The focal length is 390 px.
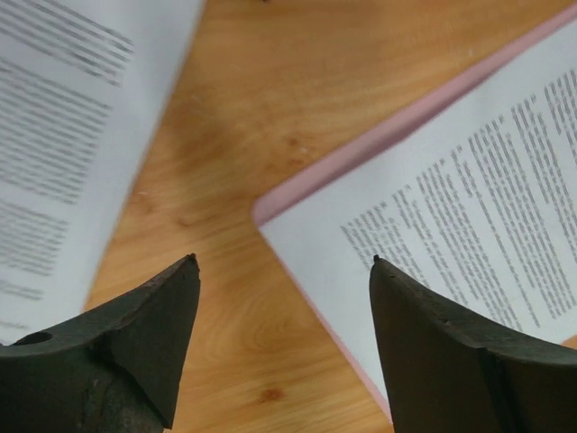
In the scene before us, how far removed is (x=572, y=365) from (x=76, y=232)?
230 millimetres

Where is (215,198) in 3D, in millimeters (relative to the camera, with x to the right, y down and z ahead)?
(-41, -10, 221)

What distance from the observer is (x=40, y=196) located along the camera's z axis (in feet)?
0.680

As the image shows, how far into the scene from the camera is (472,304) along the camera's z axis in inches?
10.59

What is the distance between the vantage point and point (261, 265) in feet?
0.784

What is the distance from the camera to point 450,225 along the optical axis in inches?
9.68

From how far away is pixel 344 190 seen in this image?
0.753 ft

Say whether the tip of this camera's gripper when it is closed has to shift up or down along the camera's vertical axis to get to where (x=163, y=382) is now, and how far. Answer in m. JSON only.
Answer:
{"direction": "down", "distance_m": 0.026}

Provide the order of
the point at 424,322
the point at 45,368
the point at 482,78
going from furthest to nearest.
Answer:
1. the point at 482,78
2. the point at 424,322
3. the point at 45,368

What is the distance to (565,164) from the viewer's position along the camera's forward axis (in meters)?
0.243

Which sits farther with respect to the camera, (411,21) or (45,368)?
(411,21)

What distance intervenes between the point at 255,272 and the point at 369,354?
10.3 cm

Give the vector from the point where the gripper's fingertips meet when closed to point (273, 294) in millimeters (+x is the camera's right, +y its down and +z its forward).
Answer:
(-8, 31, 97)

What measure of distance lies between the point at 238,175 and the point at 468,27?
5.83 inches

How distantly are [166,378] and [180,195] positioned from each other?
0.128 m

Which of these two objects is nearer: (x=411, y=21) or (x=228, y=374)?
(x=411, y=21)

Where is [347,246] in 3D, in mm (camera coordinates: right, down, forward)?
(36, 19, 241)

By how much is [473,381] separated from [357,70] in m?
0.177

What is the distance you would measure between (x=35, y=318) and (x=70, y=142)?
11.0cm

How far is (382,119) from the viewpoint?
0.219 m

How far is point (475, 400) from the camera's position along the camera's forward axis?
0.067m

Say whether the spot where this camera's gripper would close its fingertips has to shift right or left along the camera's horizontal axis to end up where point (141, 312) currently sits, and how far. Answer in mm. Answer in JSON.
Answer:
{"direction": "left", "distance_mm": 32}

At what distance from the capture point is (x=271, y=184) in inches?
8.78

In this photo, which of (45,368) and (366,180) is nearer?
(45,368)

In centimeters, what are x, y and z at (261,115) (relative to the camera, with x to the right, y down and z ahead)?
(-1.4, -5.4, 21.0)

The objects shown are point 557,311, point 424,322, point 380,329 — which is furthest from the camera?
point 557,311

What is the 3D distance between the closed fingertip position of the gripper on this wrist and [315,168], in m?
0.089
